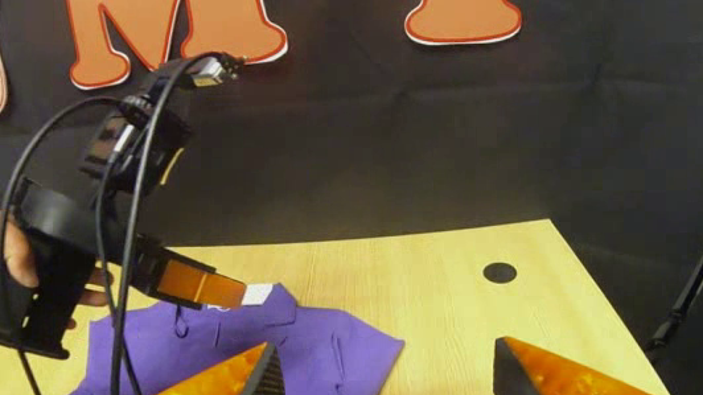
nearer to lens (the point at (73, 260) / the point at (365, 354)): The point at (73, 260).
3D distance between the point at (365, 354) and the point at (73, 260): 375mm.
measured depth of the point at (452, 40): 515mm.
